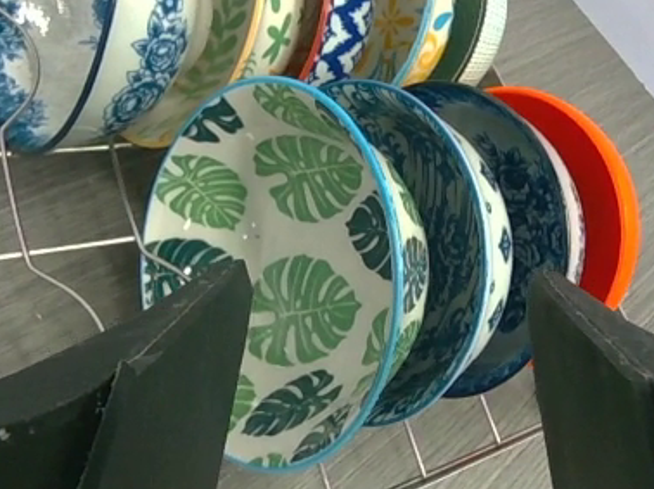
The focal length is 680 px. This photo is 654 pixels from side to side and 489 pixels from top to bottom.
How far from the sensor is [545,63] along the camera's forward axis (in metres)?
0.48

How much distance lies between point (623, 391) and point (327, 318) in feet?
0.55

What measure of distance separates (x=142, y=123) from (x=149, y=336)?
171mm

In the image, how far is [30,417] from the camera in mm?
69

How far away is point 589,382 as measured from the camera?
10.1 centimetres

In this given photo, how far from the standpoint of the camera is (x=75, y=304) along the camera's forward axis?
0.934 ft

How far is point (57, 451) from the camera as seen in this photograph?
0.229ft

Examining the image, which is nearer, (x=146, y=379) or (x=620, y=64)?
(x=146, y=379)

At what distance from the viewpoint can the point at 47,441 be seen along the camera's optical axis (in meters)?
0.07

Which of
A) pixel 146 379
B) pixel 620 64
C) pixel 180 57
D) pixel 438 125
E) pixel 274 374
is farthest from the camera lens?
pixel 620 64

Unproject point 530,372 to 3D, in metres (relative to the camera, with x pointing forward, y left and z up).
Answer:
(0.352, -0.107, -0.067)

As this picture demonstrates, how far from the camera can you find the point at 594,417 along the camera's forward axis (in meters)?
0.10

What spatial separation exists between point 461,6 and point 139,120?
0.14 meters

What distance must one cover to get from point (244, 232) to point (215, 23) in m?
0.09

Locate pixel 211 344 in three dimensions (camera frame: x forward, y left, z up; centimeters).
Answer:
(12.4, 2.0, -1.8)

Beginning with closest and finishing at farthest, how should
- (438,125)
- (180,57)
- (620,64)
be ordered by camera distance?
(438,125)
(180,57)
(620,64)

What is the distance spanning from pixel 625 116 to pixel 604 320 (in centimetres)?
44.0

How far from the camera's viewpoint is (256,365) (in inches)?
9.98

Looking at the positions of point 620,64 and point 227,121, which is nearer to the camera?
point 227,121

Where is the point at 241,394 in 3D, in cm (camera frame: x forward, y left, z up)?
(24.3, 2.9, -5.2)

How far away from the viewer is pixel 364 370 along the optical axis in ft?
0.76

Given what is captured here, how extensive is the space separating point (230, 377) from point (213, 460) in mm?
17

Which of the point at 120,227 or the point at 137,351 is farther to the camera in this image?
the point at 120,227
